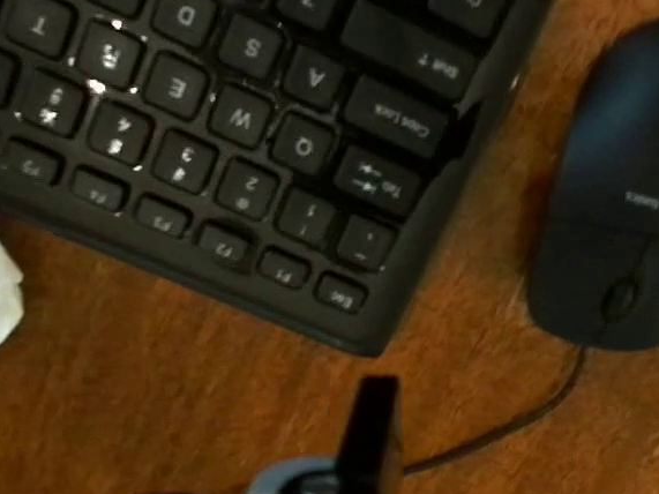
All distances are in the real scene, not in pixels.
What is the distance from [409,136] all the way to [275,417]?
4.64 inches

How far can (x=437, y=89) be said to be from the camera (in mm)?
247

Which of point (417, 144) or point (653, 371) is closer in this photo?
point (417, 144)

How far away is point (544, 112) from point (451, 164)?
0.038 m

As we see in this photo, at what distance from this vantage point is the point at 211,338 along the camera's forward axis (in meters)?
0.299

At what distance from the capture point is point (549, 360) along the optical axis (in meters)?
0.295

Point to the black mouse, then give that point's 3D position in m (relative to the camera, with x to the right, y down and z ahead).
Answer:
(643, 187), at (0.092, -0.018, 0.240)

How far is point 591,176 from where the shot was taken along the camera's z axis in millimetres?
244

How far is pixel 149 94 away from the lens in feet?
0.824

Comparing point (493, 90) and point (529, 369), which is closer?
point (493, 90)

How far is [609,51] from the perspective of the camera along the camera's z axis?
255mm

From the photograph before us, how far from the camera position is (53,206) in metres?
0.263

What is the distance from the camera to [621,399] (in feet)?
0.978

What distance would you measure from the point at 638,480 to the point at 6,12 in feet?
0.856

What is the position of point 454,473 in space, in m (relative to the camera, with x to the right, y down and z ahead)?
(0.047, 0.086, 0.312)

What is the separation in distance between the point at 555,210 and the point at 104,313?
0.154 m

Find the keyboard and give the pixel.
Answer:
[182, 72]

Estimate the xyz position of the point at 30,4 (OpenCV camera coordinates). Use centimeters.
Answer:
(-7.7, -6.4, 24.7)
